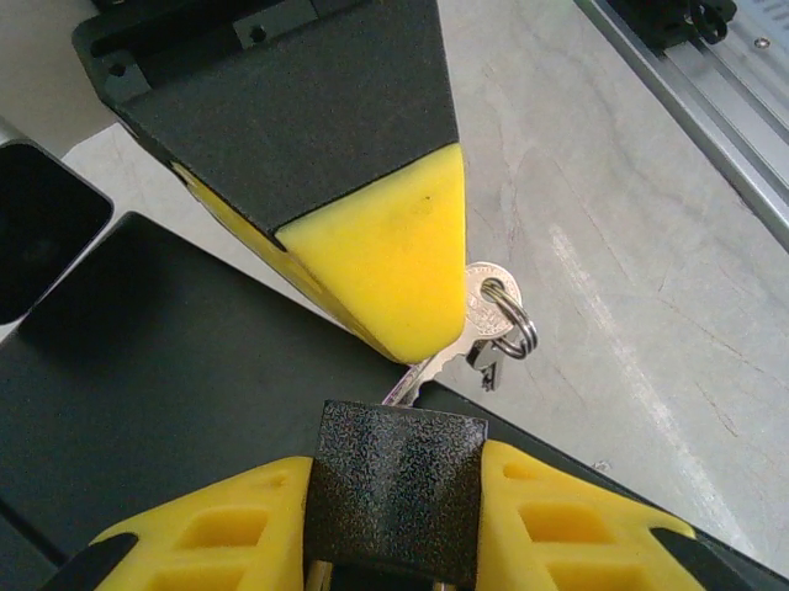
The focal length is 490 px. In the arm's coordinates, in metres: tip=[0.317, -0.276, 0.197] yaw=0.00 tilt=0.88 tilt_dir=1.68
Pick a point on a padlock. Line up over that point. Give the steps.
Padlock: pixel (395, 486)
Going straight down, the gripper lands at: (391, 480)
Gap right in the image ~ 0.002 m
Gap up in the image ~ -0.002 m
Image right, in the arm's axes = (cos(yaw), sin(yaw)) = (cos(0.00), sin(0.00)) = (1.000, 0.000)
Image up, in the arm's axes = (-sin(yaw), cos(yaw)) = (0.000, 1.000)
Move = gap right * image right + gap up * image up = 0.002 * (1.000, 0.000) + (-0.002) * (0.000, 1.000) = (0.002, -0.002) m
Target = tip + move = (0.317, -0.276) + (0.002, -0.002) = (0.319, -0.278) m
Length of the move = sqrt(0.002**2 + (-0.002)**2) = 0.003 m
Already lined up (within 0.02 m)? 0.003 < 0.02, so yes
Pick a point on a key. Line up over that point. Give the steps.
Key: pixel (485, 310)
Going straight down, the gripper lands at: (391, 480)
Gap right in the image ~ 0.020 m
Gap up in the image ~ 0.033 m
Image right, in the arm's axes = (cos(yaw), sin(yaw)) = (cos(0.00), sin(0.00)) = (1.000, 0.000)
Image up, in the arm's axes = (-sin(yaw), cos(yaw)) = (0.000, 1.000)
Move = gap right * image right + gap up * image up = 0.020 * (1.000, 0.000) + 0.033 * (0.000, 1.000) = (0.020, 0.033) m
Target = tip + move = (0.317, -0.276) + (0.020, 0.033) = (0.337, -0.243) m
Length of the move = sqrt(0.020**2 + 0.033**2) = 0.039 m
Already lined up (within 0.02 m)? 0.039 >= 0.02, so no
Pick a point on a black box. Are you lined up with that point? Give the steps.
Black box: pixel (160, 381)
Going straight down, the gripper lands at: (391, 480)
Gap right in the image ~ -0.056 m
Gap up in the image ~ 0.022 m
Image right, in the arm's axes = (cos(yaw), sin(yaw)) = (cos(0.00), sin(0.00)) = (1.000, 0.000)
Image up, in the arm's axes = (-sin(yaw), cos(yaw)) = (0.000, 1.000)
Move = gap right * image right + gap up * image up = -0.056 * (1.000, 0.000) + 0.022 * (0.000, 1.000) = (-0.056, 0.022) m
Target = tip + move = (0.317, -0.276) + (-0.056, 0.022) = (0.261, -0.254) m
Length of the move = sqrt((-0.056)**2 + 0.022**2) = 0.060 m
Lined up (within 0.02 m)? 0.060 >= 0.02, so no
